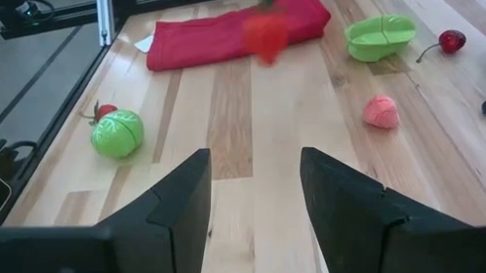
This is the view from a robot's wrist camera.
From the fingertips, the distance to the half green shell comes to 0.286 m.
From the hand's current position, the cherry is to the right.
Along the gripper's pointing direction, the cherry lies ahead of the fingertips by 0.240 m.
